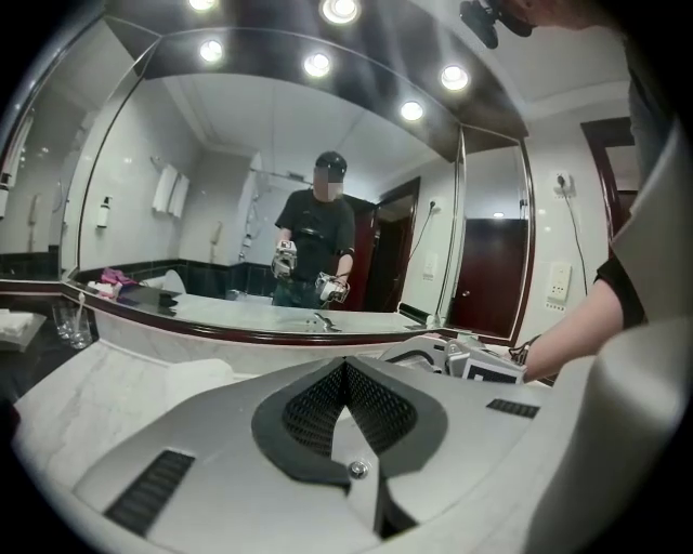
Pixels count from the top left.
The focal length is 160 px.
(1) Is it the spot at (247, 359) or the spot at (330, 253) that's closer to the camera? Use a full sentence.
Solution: Looking at the spot at (247, 359) and the spot at (330, 253), the camera sits closer to the spot at (247, 359).
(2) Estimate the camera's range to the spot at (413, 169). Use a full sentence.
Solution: The camera's distance to the spot at (413, 169) comes out to 1296mm.
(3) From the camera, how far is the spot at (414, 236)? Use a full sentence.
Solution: In this image, the depth of the spot at (414, 236) is roughly 1222mm.
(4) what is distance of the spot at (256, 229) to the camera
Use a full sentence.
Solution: In this image, the depth of the spot at (256, 229) is roughly 2009mm.
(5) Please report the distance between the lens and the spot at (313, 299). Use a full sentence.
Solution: By my estimate, the spot at (313, 299) is 1074mm from the camera.
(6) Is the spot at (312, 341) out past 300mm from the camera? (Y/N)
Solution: Y
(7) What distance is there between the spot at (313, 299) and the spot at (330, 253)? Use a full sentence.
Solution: As the crow flies, the spot at (313, 299) to the spot at (330, 253) is 326mm.
